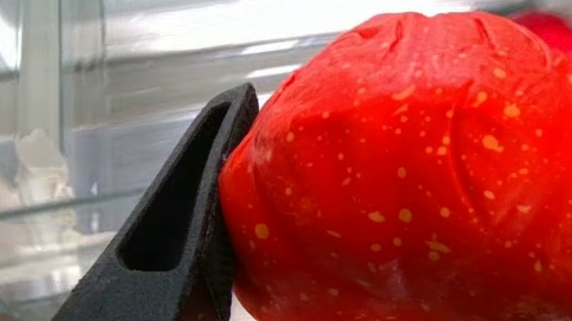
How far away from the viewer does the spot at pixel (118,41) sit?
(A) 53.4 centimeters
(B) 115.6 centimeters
(A) 53.4 centimeters
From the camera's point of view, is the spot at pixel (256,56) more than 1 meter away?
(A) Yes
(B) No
(B) No
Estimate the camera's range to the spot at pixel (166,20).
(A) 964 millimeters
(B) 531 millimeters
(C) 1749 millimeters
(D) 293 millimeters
(B) 531 millimeters
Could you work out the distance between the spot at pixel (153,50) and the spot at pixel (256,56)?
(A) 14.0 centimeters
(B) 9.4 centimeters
(B) 9.4 centimeters
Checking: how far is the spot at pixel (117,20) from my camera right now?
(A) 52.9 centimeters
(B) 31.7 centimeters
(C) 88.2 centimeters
(A) 52.9 centimeters
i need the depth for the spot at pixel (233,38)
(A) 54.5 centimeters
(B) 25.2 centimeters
(A) 54.5 centimeters
